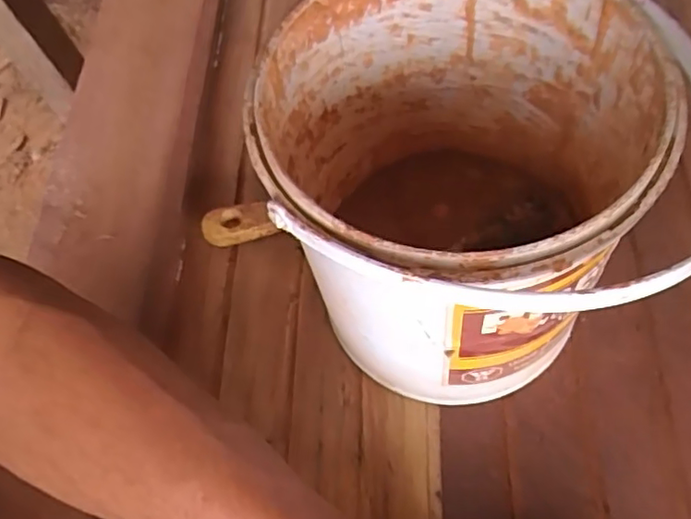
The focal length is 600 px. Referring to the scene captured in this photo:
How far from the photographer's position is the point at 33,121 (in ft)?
5.521

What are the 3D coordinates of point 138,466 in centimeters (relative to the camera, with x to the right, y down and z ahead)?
(-9.3, 9.4, 27.6)

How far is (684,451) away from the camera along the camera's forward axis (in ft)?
1.120

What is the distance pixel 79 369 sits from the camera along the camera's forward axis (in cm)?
27.7

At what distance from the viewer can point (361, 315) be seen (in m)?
0.303

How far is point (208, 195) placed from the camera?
48.9cm

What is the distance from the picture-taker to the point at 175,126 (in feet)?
1.712

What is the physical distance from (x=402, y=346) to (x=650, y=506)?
0.589 feet

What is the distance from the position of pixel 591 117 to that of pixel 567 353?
0.496ft

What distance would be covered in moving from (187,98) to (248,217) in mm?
145

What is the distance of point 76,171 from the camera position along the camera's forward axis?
1.674 ft

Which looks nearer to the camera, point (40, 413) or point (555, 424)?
point (40, 413)

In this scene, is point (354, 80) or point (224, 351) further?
point (224, 351)

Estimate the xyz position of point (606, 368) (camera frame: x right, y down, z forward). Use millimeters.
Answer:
(168, 70, 367)

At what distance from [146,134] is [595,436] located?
0.421 m

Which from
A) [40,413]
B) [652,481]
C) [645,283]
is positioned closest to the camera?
[645,283]

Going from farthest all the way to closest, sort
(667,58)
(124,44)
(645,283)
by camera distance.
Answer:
(124,44) > (667,58) > (645,283)

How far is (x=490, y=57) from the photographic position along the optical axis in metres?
0.346

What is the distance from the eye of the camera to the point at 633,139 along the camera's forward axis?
0.282 metres

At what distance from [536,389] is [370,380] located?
0.108 metres

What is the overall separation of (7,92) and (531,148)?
1757mm

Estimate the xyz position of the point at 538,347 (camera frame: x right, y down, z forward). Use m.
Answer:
(0.106, 0.048, 0.316)

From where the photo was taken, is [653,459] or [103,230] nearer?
[653,459]
